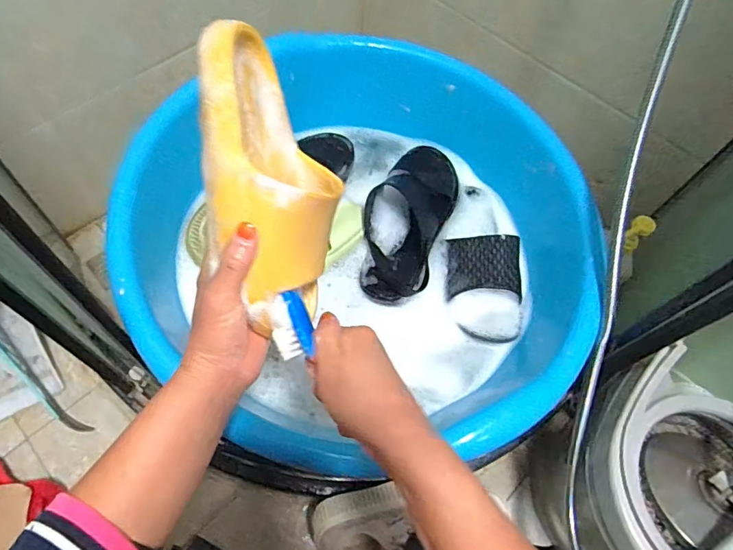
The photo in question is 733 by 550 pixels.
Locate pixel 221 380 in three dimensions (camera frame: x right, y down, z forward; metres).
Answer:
(-0.103, 0.075, 0.329)

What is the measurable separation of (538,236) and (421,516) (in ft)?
1.563

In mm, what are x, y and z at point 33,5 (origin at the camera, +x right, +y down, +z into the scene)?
(-445, -359, 598)

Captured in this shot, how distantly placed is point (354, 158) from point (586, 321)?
1.353 feet

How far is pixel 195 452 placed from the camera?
0.314 m

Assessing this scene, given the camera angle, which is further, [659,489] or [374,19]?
[374,19]

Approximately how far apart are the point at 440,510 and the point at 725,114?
72.4 centimetres

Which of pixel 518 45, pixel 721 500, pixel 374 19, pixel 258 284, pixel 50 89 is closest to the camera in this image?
pixel 258 284

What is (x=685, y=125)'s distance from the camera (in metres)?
0.764

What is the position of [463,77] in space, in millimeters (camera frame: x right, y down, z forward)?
(137, -282, 688)

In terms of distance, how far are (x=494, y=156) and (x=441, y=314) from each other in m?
0.260

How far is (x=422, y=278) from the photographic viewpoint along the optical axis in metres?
0.643

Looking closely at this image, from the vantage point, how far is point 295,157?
1.269 feet

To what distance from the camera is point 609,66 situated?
792mm

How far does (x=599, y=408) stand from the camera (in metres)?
0.657

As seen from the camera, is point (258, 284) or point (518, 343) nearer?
point (258, 284)

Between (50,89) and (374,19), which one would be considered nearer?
(50,89)

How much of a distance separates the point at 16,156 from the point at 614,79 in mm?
980

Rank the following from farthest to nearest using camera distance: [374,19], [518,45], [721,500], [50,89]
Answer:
[374,19]
[518,45]
[50,89]
[721,500]

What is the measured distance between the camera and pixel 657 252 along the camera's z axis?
2.617 ft

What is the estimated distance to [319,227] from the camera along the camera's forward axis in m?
0.357

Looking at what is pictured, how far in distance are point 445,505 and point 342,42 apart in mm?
607

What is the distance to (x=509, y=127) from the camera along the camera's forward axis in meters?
0.684
